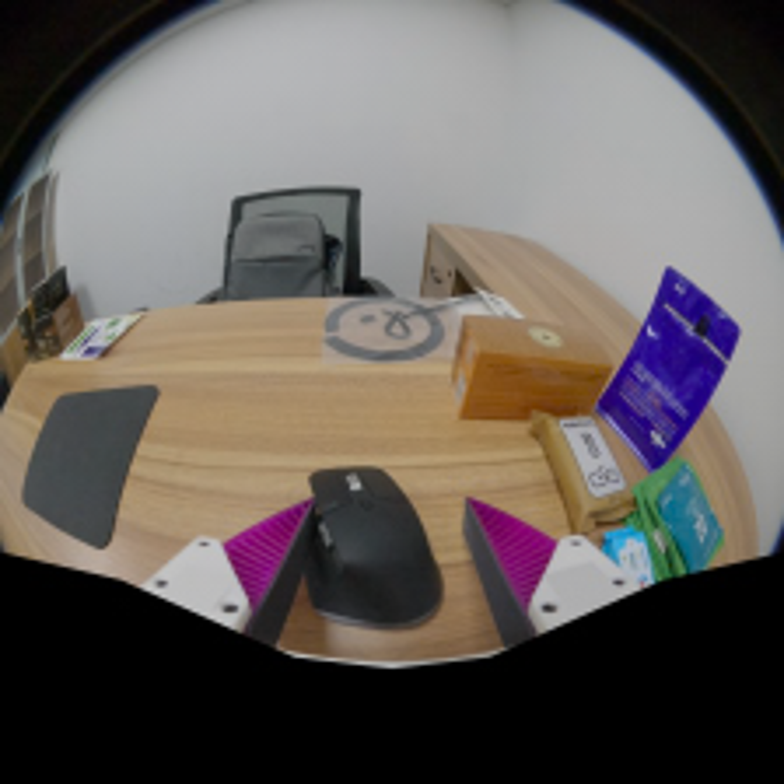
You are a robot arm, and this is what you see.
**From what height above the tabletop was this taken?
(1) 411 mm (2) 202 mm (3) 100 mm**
2

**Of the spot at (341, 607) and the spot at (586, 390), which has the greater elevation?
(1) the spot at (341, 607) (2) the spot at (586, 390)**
2

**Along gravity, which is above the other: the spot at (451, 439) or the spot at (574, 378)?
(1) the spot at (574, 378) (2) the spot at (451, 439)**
1

